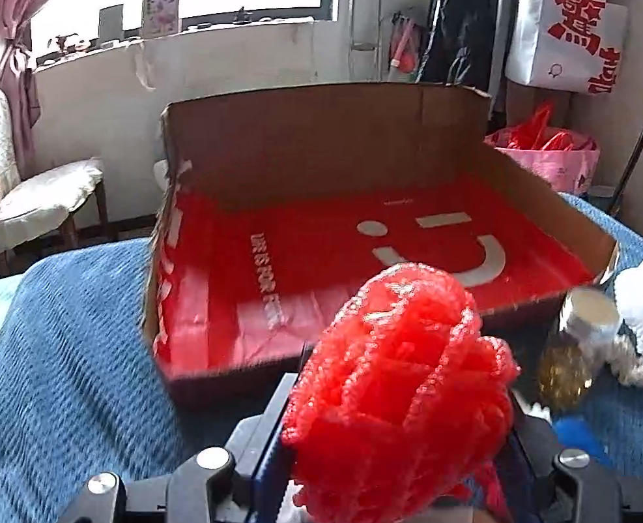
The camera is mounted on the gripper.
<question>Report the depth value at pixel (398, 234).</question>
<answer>374mm</answer>
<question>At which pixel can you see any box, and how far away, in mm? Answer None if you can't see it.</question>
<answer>(327, 139), 392mm</answer>
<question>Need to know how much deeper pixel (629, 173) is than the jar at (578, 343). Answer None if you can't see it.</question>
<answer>575mm</answer>
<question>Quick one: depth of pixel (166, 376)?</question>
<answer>207mm</answer>
